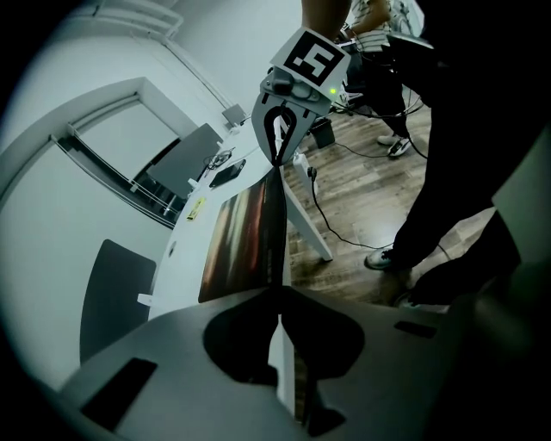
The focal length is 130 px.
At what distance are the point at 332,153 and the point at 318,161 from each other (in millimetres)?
195

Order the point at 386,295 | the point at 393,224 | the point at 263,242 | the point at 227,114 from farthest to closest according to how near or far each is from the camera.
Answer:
1. the point at 227,114
2. the point at 393,224
3. the point at 386,295
4. the point at 263,242

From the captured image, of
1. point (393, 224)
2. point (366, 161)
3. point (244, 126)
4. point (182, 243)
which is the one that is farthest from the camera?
point (366, 161)

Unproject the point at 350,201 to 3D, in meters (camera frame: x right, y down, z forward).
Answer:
(0.588, -0.167, 0.959)

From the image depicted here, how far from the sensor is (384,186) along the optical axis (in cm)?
84.8

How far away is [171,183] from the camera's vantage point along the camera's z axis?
1.862ft

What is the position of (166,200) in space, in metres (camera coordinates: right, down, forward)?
(-0.744, -0.145, 0.711)

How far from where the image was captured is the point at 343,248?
840 millimetres

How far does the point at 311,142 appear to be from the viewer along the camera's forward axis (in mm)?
1680

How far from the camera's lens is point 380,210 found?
2.614ft

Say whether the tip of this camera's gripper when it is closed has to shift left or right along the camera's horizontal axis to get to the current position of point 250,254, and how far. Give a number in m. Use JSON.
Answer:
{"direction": "left", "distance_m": 0.048}

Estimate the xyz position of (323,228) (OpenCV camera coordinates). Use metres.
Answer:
(0.364, 0.055, 1.003)

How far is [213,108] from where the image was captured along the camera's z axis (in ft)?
4.218

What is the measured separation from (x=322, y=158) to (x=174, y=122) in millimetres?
1583

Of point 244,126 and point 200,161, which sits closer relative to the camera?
point 200,161

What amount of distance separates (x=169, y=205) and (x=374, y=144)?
1.928 m

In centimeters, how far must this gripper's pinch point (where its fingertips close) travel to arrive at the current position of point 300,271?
89.9

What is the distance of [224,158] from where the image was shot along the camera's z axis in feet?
1.912

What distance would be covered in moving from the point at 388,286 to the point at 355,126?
6.236 ft

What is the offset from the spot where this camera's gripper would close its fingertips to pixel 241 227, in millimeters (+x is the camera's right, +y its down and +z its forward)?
(-73, -43, 119)

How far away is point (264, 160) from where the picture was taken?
0.332 meters

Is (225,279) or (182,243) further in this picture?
(182,243)

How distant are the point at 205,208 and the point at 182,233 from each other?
152 mm

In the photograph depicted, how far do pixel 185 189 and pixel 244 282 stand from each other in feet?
2.384

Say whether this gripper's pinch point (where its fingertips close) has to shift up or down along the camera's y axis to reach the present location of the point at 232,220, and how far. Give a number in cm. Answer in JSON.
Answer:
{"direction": "up", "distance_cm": 5.5}

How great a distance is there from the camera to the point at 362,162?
1.066 m

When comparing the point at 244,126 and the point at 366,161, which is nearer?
the point at 244,126
